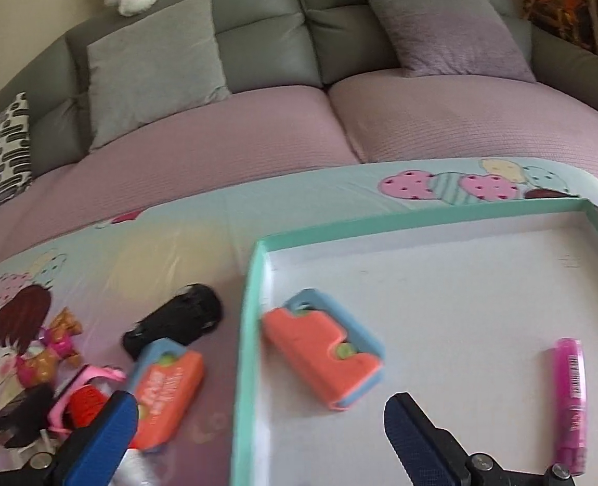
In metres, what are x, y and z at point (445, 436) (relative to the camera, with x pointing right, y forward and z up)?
(0.044, 0.073, -0.052)

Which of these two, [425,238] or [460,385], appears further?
[425,238]

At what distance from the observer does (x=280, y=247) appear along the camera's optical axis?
223 mm

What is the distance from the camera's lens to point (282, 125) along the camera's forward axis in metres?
0.508

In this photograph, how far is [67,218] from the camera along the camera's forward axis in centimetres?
44.8

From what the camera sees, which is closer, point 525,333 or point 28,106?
point 525,333

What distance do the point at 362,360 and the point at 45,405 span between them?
213 millimetres

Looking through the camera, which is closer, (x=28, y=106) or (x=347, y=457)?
(x=347, y=457)

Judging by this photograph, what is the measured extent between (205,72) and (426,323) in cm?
76.4

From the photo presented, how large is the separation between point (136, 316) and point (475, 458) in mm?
247

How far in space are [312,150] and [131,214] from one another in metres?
0.255

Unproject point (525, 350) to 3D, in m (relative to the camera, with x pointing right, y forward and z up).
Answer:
(0.138, 0.149, -0.054)

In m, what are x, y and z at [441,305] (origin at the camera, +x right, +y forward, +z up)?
(0.090, 0.185, -0.035)

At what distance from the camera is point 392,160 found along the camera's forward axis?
405mm

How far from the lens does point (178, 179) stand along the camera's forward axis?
42.8 centimetres

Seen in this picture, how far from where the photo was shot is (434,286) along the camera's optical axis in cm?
19.6

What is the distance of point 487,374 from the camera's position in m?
0.145

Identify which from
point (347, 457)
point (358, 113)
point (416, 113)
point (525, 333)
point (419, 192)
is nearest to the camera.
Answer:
point (347, 457)

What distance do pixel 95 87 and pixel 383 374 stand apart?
3.112ft

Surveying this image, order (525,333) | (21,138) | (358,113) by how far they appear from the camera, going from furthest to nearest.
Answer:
(21,138)
(358,113)
(525,333)

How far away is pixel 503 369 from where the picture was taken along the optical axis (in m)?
0.144

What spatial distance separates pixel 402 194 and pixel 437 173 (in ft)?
0.199

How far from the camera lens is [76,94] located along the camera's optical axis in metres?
0.852
